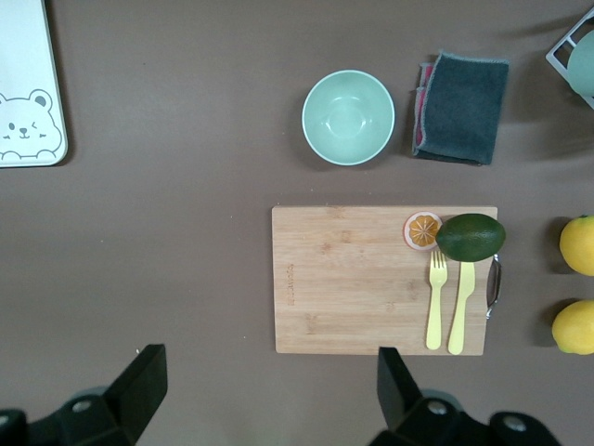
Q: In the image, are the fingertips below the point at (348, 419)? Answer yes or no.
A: no
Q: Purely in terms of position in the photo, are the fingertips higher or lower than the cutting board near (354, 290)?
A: lower
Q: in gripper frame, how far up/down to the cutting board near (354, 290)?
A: 8.6 centimetres down
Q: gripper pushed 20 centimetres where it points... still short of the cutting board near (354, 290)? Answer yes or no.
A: yes
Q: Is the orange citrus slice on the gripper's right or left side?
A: right
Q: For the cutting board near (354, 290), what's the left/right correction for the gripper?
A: 9.9 centimetres to the right
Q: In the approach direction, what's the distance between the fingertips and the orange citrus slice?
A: about 36.2 centimetres
